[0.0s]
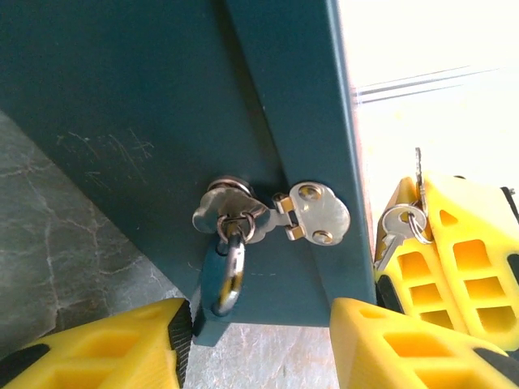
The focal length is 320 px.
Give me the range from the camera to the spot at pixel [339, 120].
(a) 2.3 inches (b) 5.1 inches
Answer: a
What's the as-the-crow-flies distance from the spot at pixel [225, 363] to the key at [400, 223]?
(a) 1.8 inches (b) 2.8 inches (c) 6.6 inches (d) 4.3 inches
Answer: d
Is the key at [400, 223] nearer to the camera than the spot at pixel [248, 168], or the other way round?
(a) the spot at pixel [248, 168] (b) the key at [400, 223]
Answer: a
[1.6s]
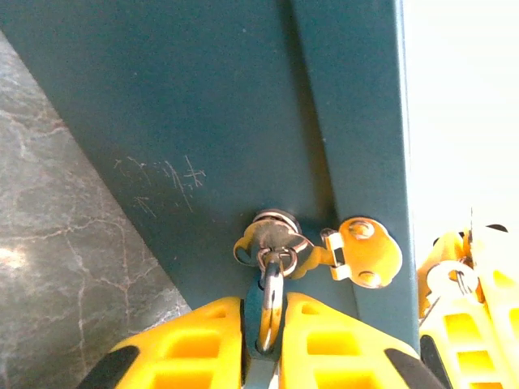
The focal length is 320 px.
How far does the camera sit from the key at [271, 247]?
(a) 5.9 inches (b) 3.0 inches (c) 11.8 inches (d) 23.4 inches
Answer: b
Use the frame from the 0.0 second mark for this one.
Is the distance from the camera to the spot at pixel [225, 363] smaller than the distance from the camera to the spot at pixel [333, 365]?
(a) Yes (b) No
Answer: a
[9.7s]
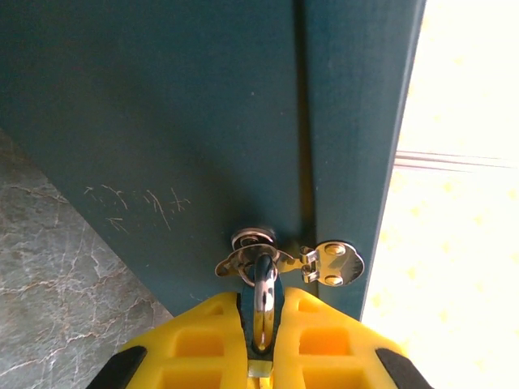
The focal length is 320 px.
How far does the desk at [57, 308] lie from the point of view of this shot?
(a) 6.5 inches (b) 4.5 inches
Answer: b
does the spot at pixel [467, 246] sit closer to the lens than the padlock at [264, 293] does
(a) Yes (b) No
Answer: b
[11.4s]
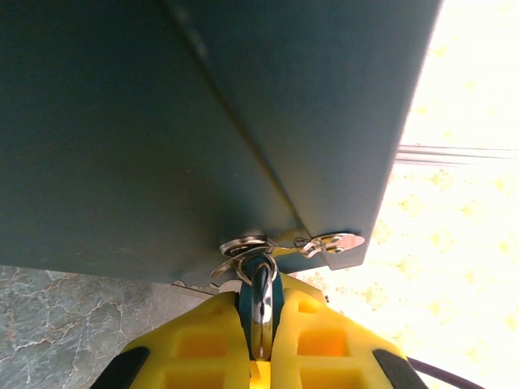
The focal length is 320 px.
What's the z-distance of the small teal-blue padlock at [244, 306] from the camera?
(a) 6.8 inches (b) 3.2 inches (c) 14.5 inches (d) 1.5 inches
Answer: b
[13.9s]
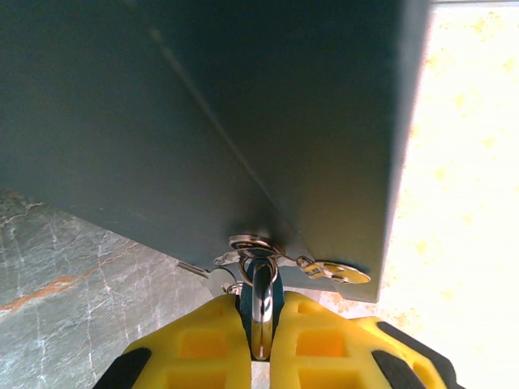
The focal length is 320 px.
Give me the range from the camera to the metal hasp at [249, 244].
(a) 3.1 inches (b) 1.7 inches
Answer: a
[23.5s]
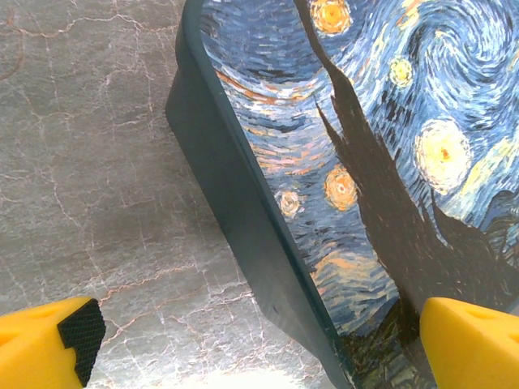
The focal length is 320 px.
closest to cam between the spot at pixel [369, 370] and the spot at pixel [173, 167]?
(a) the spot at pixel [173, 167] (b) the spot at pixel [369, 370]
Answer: b
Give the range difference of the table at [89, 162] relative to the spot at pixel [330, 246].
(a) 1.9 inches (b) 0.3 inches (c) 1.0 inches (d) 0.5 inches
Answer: a
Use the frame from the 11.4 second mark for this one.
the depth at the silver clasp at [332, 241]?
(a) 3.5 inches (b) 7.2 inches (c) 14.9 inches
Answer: a
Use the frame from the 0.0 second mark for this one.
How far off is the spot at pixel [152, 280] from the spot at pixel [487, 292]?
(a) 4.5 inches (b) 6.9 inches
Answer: a
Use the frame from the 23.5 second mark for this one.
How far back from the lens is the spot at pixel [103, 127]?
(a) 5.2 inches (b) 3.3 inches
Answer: a
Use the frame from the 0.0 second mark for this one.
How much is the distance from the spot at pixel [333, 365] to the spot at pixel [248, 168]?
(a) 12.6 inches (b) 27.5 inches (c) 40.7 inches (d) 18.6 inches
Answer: d
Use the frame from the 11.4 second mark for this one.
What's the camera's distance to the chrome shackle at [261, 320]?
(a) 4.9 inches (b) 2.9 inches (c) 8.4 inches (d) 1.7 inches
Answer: b
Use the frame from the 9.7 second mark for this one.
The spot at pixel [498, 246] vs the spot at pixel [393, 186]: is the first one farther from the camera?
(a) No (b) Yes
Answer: a
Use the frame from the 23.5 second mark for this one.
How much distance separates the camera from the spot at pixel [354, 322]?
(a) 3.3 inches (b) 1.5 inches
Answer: a
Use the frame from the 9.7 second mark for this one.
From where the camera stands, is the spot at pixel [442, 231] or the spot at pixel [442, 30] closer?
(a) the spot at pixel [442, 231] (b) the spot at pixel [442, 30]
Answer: b
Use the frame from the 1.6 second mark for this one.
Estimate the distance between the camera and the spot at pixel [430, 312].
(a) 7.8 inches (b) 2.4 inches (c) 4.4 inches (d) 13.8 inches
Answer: c
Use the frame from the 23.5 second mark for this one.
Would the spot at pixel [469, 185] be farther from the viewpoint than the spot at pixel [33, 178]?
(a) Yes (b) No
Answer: b
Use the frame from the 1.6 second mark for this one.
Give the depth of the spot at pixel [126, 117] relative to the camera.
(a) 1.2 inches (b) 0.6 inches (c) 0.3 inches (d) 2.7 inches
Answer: d
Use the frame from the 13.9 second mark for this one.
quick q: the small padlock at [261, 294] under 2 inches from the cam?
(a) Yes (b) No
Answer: b
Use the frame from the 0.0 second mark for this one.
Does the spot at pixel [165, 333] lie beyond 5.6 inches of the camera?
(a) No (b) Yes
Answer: a
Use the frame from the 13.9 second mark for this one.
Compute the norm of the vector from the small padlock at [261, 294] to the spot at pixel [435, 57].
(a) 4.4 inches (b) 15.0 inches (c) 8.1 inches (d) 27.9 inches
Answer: d
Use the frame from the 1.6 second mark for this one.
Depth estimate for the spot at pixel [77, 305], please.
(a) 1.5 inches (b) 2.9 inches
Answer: b
